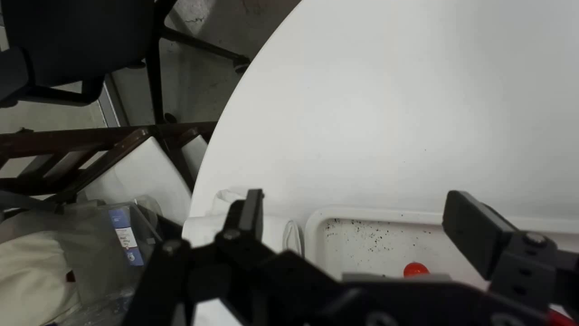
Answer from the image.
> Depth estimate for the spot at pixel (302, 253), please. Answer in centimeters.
34.7 centimeters.
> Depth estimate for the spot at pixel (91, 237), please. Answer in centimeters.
61.4 centimeters.
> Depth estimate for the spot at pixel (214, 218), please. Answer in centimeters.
36.9 centimeters.
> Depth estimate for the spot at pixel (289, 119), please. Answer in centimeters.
36.7 centimeters.
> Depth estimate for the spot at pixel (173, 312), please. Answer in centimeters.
8.2 centimeters.
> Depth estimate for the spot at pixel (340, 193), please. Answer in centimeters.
35.3 centimeters.
